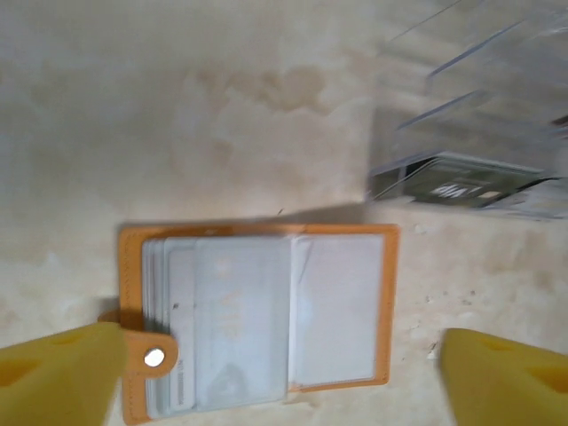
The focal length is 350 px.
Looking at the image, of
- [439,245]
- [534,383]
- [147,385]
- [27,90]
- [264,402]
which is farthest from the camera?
[439,245]

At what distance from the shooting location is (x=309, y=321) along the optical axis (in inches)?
8.14

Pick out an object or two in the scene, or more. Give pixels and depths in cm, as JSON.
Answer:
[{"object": "card holder", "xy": [389, 302], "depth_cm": 22.2}, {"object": "credit cards", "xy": [240, 311], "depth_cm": 19.1}]

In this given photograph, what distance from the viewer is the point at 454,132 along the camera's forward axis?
252mm

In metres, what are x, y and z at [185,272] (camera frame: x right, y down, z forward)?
(-0.047, 0.029, 0.178)

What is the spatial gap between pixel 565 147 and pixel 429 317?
194 millimetres

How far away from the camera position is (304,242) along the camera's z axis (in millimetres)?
201

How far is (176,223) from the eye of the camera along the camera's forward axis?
0.604 ft

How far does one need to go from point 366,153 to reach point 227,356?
0.486ft

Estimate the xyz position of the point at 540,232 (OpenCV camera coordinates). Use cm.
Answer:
(22.7, 1.4, 29.9)

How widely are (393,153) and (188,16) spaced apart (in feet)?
0.486

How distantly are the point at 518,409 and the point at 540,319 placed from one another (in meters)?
0.312

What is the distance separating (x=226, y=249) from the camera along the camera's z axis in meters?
0.186

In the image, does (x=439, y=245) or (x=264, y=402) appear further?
(x=439, y=245)

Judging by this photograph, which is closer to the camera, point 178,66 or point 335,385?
point 178,66

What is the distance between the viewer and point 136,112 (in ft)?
0.566

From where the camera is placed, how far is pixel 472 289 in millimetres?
272

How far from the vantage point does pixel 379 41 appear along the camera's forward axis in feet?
0.729
